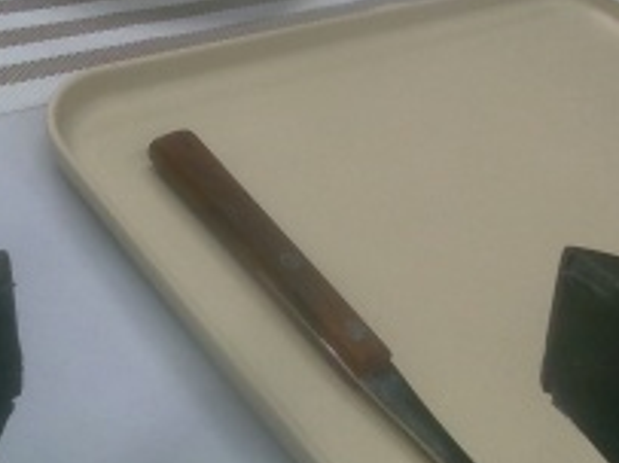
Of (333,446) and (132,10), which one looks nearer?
(333,446)

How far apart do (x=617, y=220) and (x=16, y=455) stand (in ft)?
0.785

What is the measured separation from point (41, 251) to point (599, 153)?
0.247 m

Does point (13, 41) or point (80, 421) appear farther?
point (13, 41)

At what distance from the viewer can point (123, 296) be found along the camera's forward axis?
0.179 m

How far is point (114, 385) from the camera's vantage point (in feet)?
0.525

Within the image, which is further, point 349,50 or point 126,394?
point 349,50

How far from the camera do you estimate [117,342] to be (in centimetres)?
16.9

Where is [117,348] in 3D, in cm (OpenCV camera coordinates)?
(-5.0, 3.1, 16.7)

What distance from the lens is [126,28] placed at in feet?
0.897

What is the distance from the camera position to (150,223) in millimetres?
197

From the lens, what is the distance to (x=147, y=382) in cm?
16.4

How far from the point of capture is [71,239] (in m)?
0.187

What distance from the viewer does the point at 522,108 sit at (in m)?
0.324

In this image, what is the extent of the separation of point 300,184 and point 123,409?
0.106 m

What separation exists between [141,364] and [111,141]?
85 millimetres

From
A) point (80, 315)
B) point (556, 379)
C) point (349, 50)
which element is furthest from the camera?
point (349, 50)

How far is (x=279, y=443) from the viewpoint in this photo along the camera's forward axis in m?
0.165

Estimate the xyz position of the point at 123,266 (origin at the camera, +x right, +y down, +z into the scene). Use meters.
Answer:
(-0.054, 0.010, 0.187)

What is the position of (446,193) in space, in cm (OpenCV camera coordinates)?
(5.0, -1.4, 25.7)

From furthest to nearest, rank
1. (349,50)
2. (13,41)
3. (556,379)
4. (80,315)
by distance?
(349,50)
(13,41)
(80,315)
(556,379)

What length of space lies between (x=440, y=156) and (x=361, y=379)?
0.404 ft

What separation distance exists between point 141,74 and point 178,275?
0.089 m
